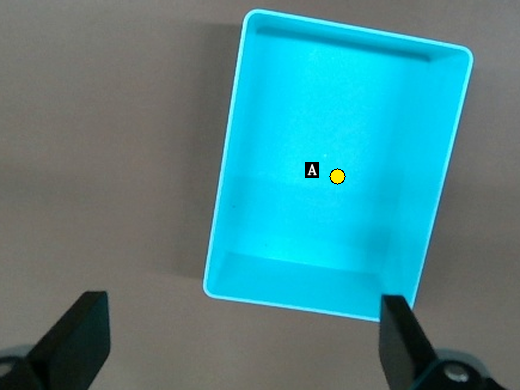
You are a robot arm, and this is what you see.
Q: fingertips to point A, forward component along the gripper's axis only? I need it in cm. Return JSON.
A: {"estimate_cm": 42.7}
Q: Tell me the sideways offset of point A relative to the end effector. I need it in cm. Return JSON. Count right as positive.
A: {"right_cm": 9.0}
